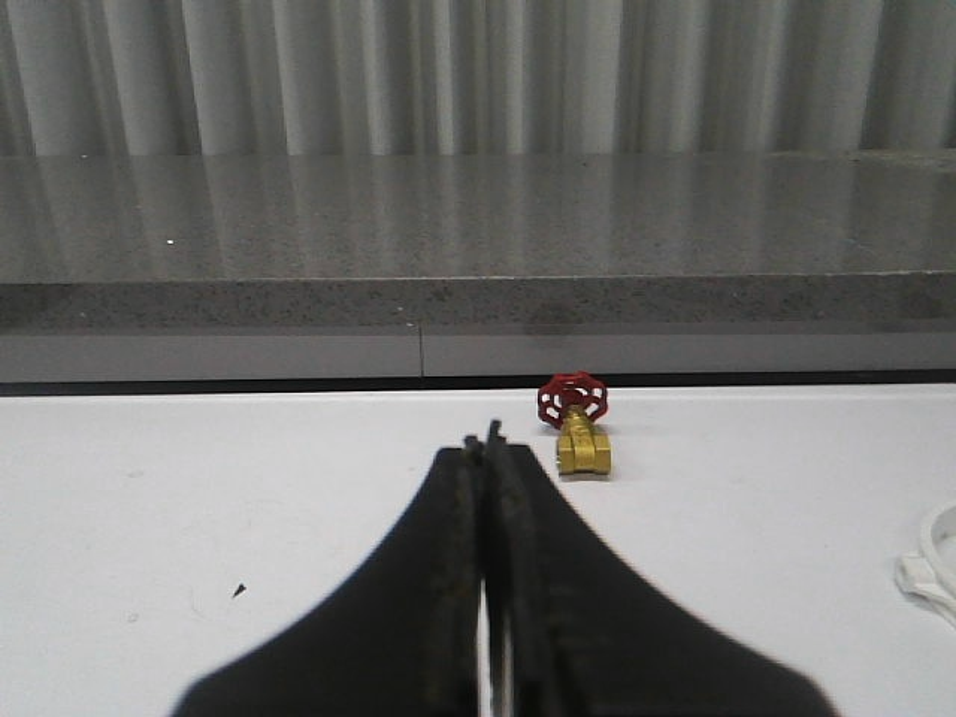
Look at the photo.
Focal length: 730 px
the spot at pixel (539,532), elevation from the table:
0.214 m.
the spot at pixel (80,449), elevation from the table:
0.000 m.
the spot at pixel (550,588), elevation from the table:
0.217 m.
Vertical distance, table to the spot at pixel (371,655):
0.221 m.
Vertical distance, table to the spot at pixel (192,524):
0.000 m.
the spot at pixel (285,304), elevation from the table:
0.078 m.
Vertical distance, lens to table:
0.271 m.
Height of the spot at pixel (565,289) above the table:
0.087 m.
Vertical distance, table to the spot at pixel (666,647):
0.220 m.
